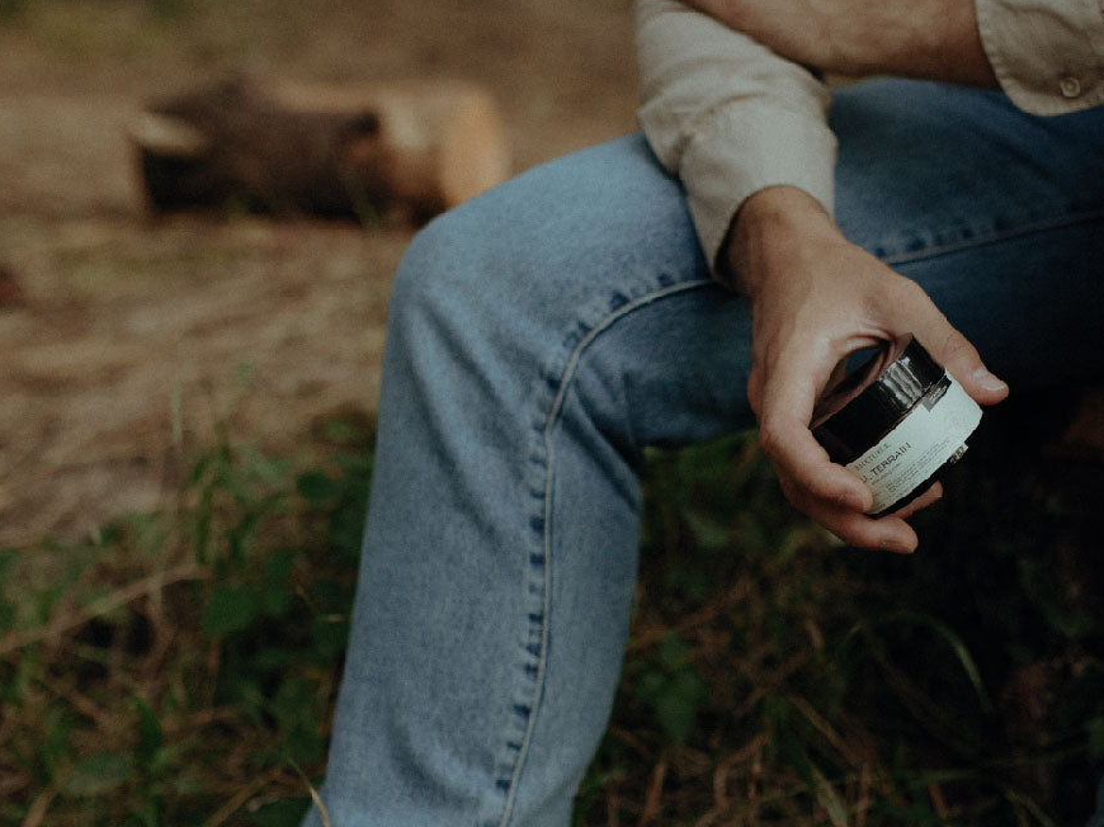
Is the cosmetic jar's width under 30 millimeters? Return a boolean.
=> false
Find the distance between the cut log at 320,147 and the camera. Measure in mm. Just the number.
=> 2143
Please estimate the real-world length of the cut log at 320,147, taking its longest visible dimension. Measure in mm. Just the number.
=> 423
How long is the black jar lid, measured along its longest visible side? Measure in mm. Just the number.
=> 65
